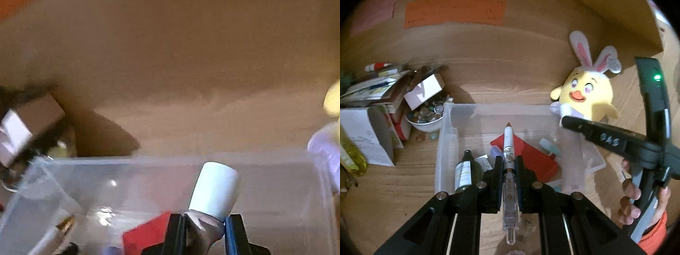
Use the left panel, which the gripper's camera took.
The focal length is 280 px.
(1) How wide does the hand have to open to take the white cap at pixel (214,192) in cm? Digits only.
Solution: 2.0
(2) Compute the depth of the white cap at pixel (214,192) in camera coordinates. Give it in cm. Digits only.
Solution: 12.4
